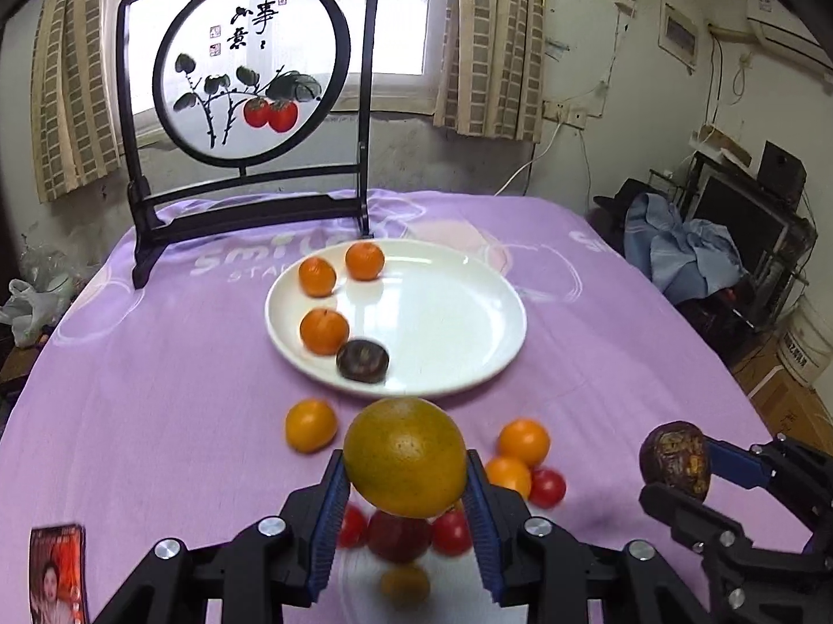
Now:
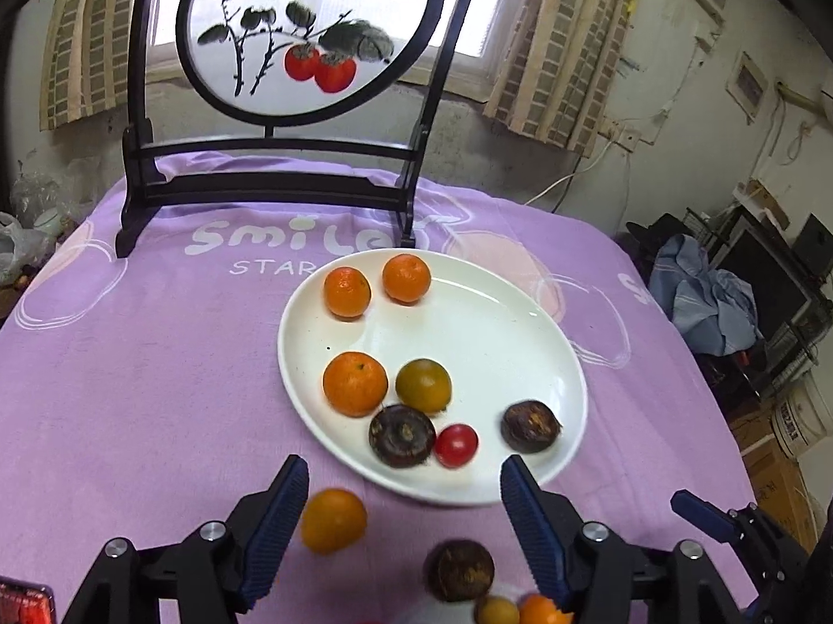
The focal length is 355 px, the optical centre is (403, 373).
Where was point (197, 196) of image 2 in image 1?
[194, 233]
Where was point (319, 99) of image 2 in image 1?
[275, 139]
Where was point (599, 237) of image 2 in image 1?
[549, 206]
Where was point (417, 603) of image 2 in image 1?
hidden
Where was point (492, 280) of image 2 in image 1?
[438, 250]
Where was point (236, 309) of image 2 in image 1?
[235, 304]
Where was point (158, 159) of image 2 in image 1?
[157, 210]
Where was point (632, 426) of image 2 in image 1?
[588, 344]
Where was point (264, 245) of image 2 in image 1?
[252, 259]
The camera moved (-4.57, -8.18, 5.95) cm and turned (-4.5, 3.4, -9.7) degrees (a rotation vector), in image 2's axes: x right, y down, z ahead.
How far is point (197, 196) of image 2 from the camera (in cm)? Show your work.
In image 1: (194, 233)
Lens distortion: too large to triangulate
Depth ≈ 34.3 cm
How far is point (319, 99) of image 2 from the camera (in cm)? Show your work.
In image 1: (275, 139)
Lens distortion: too large to triangulate
Depth ≈ 27.0 cm
